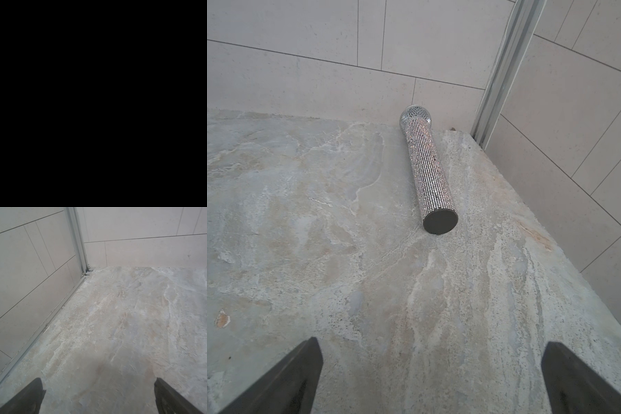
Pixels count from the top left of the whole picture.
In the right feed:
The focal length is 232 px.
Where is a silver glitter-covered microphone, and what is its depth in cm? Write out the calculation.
Position in the image: (432, 168)
Edges: (412, 173), (441, 166)
Size in pixels = sqrt((441 - 412)^2 + (173 - 166)^2) = 30 px
Real size ≈ 3.7 cm
Depth = focal length * real size / size in pixels = 232 * 3.7 / 30 = 28.6 cm
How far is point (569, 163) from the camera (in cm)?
34.0
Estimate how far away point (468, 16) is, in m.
0.373
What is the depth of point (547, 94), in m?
0.363
